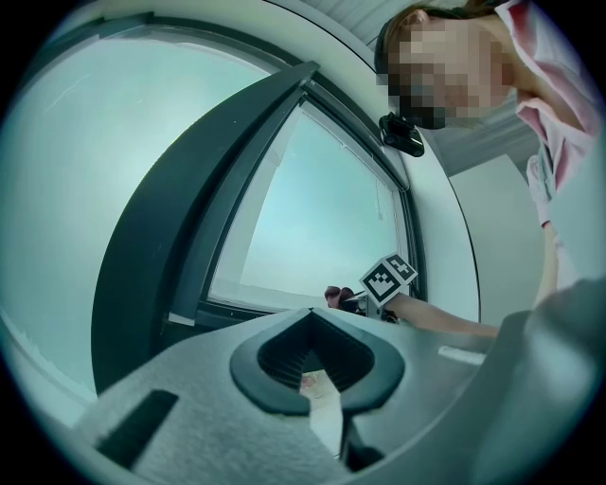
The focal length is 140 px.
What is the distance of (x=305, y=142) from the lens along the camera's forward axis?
44.9cm

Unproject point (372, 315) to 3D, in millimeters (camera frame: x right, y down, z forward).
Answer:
(120, 139, 235)

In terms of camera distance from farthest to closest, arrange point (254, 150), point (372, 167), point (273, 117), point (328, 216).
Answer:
point (372, 167), point (328, 216), point (273, 117), point (254, 150)

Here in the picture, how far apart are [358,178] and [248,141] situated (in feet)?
1.71

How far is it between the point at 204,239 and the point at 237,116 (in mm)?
215

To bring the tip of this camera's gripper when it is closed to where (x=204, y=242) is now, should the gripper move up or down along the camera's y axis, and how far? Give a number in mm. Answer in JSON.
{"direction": "up", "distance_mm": 52}

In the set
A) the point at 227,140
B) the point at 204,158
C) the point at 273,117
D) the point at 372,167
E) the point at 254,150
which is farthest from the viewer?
the point at 372,167

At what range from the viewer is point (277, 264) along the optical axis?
0.30m

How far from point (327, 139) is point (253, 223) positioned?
50.8cm

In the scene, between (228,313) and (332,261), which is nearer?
(228,313)

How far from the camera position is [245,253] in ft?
0.88

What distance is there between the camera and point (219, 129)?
16.7 cm

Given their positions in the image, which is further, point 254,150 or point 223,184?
point 254,150

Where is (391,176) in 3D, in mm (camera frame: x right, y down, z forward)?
(485, -372, 721)

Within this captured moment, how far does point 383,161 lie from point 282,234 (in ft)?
2.27

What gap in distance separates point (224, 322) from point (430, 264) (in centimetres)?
87.6

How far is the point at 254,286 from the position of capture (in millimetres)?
264

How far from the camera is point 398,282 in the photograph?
0.21m

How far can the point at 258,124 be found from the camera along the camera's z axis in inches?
9.30

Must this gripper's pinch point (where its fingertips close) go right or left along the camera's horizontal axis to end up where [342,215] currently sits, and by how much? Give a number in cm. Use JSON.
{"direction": "right", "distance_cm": 10.8}

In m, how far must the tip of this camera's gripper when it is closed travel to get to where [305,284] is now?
0.23

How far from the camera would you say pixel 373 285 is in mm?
240

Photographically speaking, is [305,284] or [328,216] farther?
[328,216]

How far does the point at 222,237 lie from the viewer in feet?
0.65

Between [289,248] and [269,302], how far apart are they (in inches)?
4.96

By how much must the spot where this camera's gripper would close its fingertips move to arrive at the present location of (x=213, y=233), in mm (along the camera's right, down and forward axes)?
(-132, -63, 59)

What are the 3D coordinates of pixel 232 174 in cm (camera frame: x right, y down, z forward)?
(-11.8, -10.4, 19.9)
